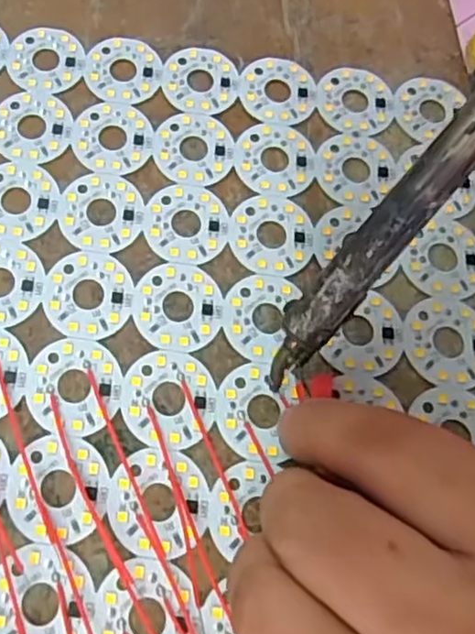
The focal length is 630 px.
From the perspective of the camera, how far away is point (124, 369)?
0.206 m

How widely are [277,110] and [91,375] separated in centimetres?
12.4

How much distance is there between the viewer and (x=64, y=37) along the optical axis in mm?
230

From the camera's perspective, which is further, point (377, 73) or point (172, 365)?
point (377, 73)

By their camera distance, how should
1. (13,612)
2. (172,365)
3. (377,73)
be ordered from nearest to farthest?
1. (13,612)
2. (172,365)
3. (377,73)

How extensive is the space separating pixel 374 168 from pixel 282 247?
0.164ft

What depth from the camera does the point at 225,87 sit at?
0.788ft

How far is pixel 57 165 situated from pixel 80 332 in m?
0.063

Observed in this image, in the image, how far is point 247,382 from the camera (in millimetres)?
214

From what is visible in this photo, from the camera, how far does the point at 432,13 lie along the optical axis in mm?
271

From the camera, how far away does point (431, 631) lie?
13.3cm

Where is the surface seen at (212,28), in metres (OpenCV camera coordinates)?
(-0.010, -0.119, 0.248)

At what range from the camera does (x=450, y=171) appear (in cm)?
17.4

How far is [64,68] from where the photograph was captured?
22.7 cm

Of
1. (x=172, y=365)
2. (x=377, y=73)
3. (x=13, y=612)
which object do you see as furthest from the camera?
(x=377, y=73)

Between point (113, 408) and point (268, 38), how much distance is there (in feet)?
0.527

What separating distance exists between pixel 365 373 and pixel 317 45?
13.4 cm

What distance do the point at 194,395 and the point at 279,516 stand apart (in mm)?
59

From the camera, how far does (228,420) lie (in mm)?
210

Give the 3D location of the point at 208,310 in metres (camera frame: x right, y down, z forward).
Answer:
(-0.011, -0.003, 0.217)

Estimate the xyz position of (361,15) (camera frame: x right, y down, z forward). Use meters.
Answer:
(0.051, -0.128, 0.263)
